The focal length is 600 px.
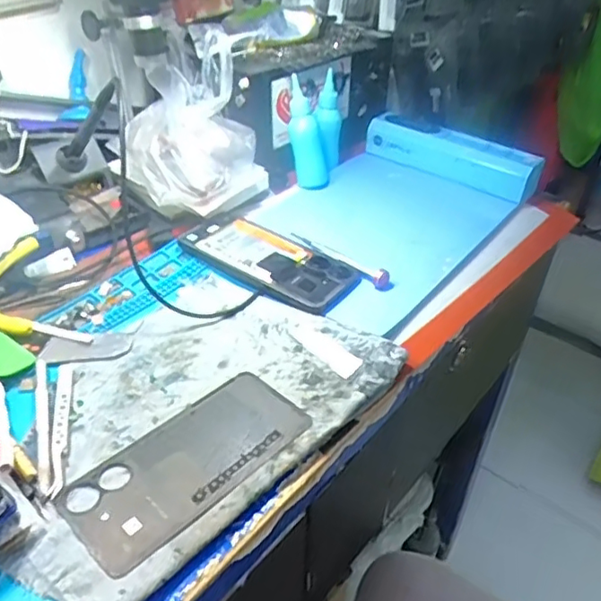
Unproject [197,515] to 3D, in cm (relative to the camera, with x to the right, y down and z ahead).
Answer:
(-6.4, 13.3, 36.9)

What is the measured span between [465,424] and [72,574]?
70.1cm

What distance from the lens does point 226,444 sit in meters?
0.41

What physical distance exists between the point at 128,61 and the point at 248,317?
1.174 feet

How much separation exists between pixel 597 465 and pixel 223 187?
3.646 feet

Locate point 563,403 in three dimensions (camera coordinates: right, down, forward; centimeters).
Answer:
(66.5, 25.9, 150.4)

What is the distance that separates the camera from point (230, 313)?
0.52 m

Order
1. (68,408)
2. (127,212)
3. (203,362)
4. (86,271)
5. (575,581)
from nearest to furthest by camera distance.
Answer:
(68,408), (203,362), (86,271), (127,212), (575,581)

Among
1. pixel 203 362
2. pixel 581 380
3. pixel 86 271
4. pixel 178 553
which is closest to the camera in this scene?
pixel 178 553

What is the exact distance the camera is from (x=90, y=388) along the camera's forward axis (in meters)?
0.45

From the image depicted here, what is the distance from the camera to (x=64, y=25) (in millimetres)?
686

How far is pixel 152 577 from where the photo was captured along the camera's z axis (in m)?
0.34

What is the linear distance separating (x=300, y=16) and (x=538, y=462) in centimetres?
113.1

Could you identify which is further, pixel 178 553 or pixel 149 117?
pixel 149 117

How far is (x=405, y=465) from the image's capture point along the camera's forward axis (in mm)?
920

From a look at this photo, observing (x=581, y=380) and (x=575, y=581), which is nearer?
(x=575, y=581)

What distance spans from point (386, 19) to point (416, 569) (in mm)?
667

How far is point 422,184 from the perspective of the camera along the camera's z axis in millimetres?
760

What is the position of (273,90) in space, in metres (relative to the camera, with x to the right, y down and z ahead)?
(-0.031, -0.235, 0.667)

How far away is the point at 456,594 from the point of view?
60.8 centimetres

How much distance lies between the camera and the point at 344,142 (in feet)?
2.59

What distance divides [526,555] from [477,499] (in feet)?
0.49
